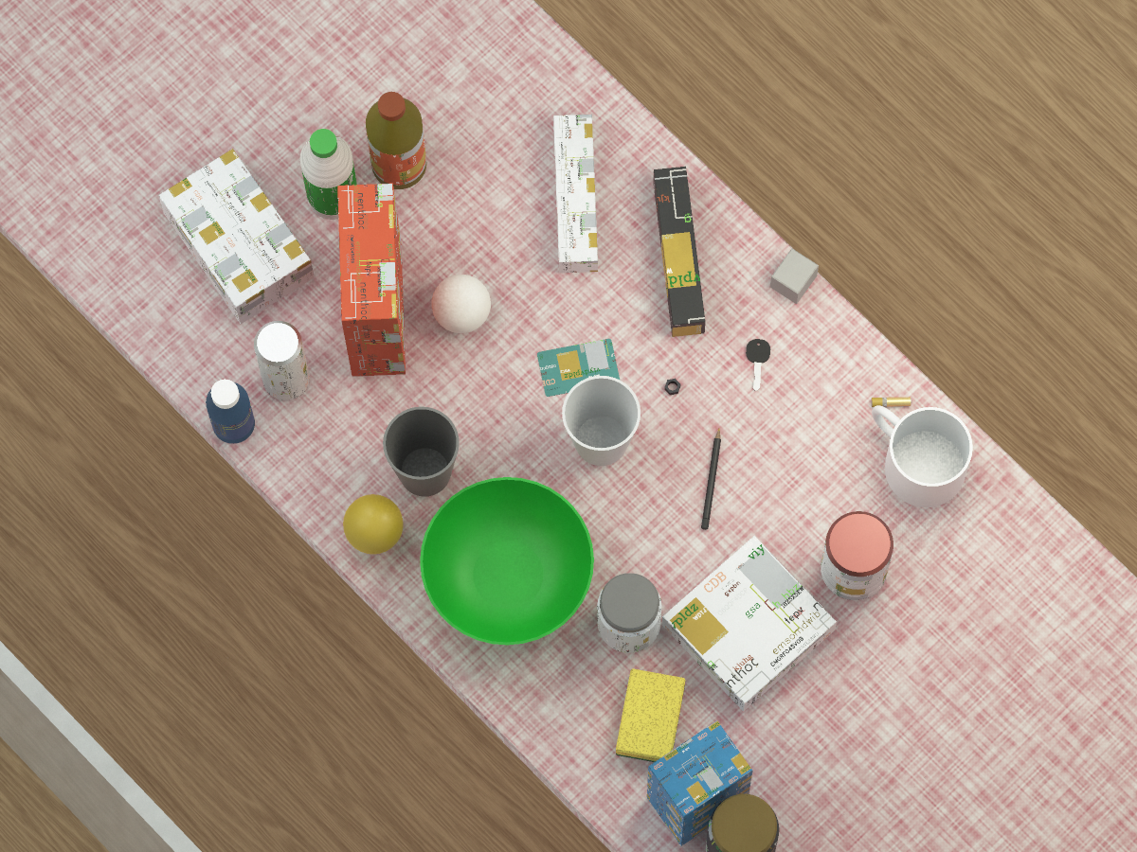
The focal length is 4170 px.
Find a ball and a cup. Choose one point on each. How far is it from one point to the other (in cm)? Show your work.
Ball: at (372, 523), depth ≈ 459.0 cm
Cup: at (601, 418), depth ≈ 468.8 cm
Gap across the image ≈ 27.7 cm
Depth gap = 468.8 - 459.0 = 9.8 cm
Total distance = √(gap across the image² + depth gap²) = √(27.7² + 9.8²) = 29.4 cm
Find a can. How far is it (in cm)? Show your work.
Location: (857, 555)
Edges: (823, 549), (888, 562)
Size in pixels = √((888 - 823)² + (562 - 549)²) = 66 px
True size ≈ 7.2 cm
Distance from the camera = focal length · true size / size in pixels = 4170 · 7.2 / 66 = 454.9 cm
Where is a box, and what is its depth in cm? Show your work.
Location: (371, 279)
Edges: (340, 281), (401, 278)
Size in pixels = √((401 - 340)² + (281 - 278)²) = 61 px
True size ≈ 6.7 cm
Distance from the camera = focal length · true size / size in pixels = 4170 · 6.7 / 61 = 458.0 cm
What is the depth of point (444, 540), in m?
4.621
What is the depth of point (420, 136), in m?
4.667
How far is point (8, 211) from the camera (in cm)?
477.0
